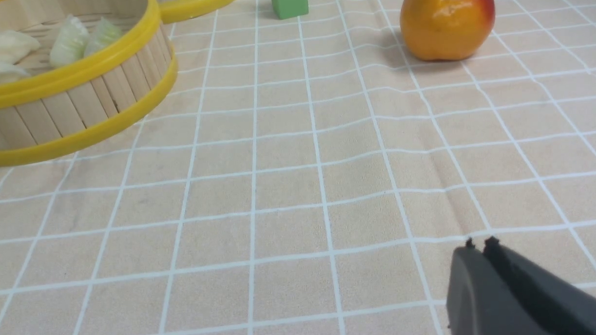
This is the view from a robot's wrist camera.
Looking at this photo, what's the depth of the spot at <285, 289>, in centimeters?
24.9cm.
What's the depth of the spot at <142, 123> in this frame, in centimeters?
38.3cm.
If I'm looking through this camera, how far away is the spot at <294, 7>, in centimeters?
49.7cm.
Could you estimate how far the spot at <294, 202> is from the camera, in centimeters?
29.8cm.
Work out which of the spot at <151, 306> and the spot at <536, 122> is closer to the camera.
The spot at <151, 306>.
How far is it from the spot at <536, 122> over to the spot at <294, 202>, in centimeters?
19.1cm.
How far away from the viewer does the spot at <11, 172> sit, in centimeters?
35.2cm.
